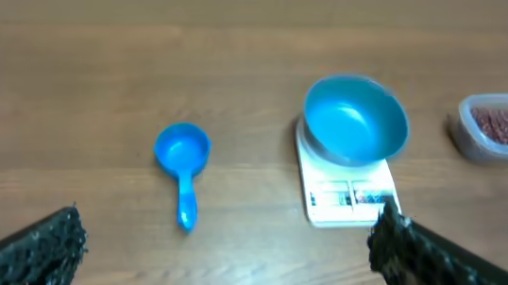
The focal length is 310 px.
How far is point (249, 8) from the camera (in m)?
0.719
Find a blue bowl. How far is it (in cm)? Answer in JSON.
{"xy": [356, 116], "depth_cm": 56.1}
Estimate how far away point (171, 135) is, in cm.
53.1
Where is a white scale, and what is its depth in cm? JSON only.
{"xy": [347, 191], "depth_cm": 50.8}
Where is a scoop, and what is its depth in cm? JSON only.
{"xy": [181, 148], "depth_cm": 54.7}
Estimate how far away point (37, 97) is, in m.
0.593
